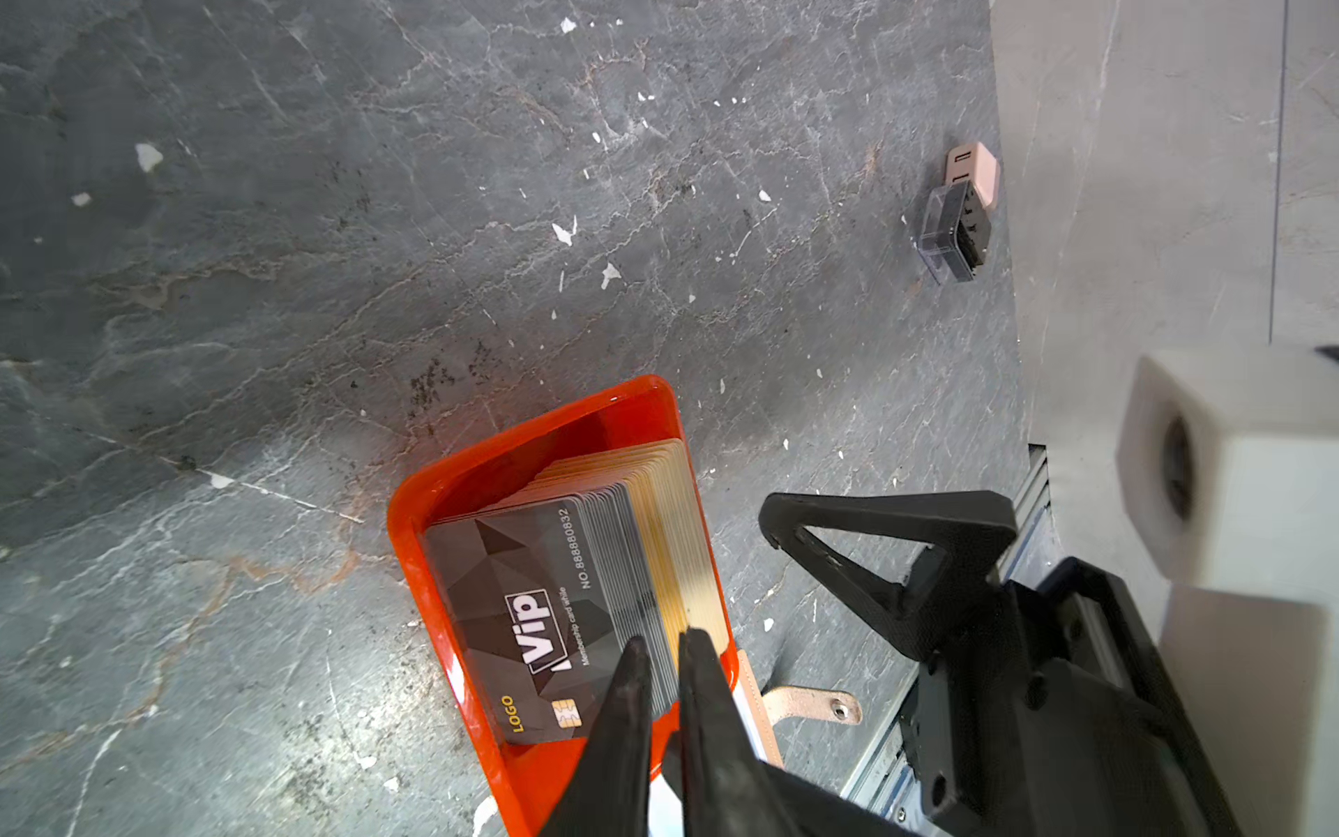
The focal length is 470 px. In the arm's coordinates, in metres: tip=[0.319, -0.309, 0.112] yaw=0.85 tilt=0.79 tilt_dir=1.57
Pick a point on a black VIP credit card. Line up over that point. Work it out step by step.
Black VIP credit card: pixel (513, 562)
Spot straight below the gripper: (528, 569)
Gap right in the picture ≈ -0.003 m
Gap up in the picture ≈ 0.002 m
Picture right, in the arm's axes = (cos(yaw), sin(yaw)) = (cos(0.85), sin(0.85)) = (0.660, 0.751)
Picture up, in the arm's axes = (-sin(yaw), cos(yaw)) = (-0.751, 0.660)
Move = gap right × picture right + gap up × picture up = -0.003 × (0.660, 0.751) + 0.002 × (-0.751, 0.660) = (-0.003, -0.001) m
Goal = tip + move = (0.319, -0.309) + (-0.003, -0.001) = (0.316, -0.310) m
Distance to move = √((-0.003)² + (-0.001)²) = 0.003 m
Lined up already (within 0.02 m)? 0.003 < 0.02, so yes
